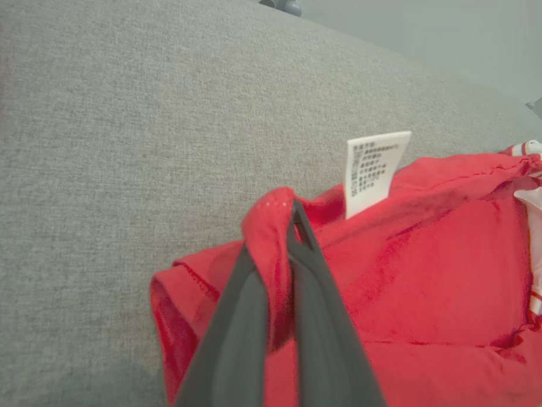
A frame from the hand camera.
From the camera's viewpoint, is the point at (x=52, y=395) closer in than the point at (x=70, y=63)? Yes
What is the depth value of the point at (x=449, y=231)? I need it in millimetres. Looks like 231 mm.
Find the distance between the point at (x=138, y=189) and the camera. I need it in millimetres. About 149 mm.
Compute the depth of the point at (x=49, y=139) in camera coordinates. I need it in millimetres. Maybe 142 mm.
Estimate the distance from the camera to the point at (x=244, y=32). I need it in millimetres. 251 mm.
Calculate the distance from the point at (x=52, y=395) to the point at (x=449, y=231). I need it in millimetres. About 264 mm.
